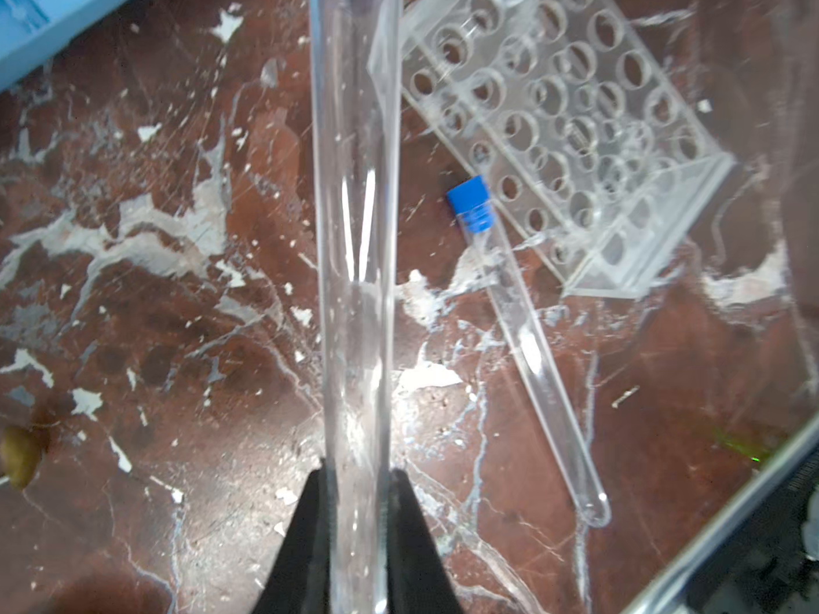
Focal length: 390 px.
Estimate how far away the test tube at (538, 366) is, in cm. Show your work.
Physical size ≈ 17.2 cm
Endpoints: (463, 183), (604, 525)
Size in pixels = √((604 − 463)² + (525 − 183)²) = 370 px
Distance from the camera = focal length × physical size ÷ size in pixels = 390 × 17.2 ÷ 370 = 18.1 cm
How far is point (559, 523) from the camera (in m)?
0.186
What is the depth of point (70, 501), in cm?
14.0
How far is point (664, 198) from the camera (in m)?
0.201
